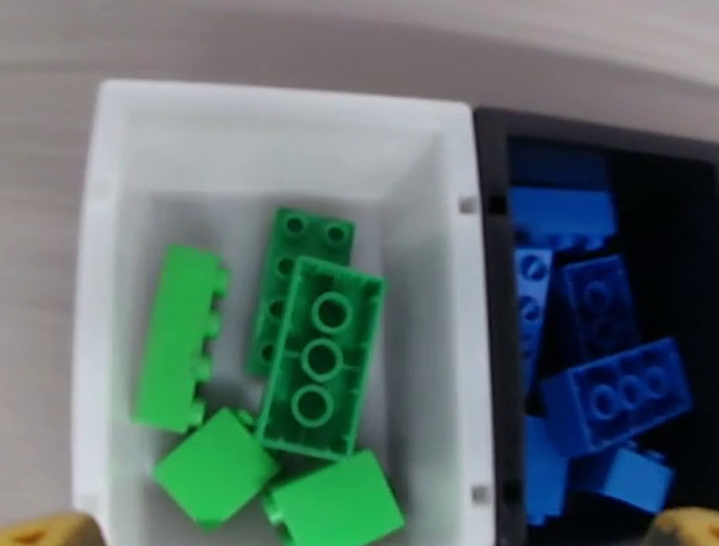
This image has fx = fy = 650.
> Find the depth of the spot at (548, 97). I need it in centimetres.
30.9 centimetres
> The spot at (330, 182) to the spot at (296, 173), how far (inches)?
0.6 inches
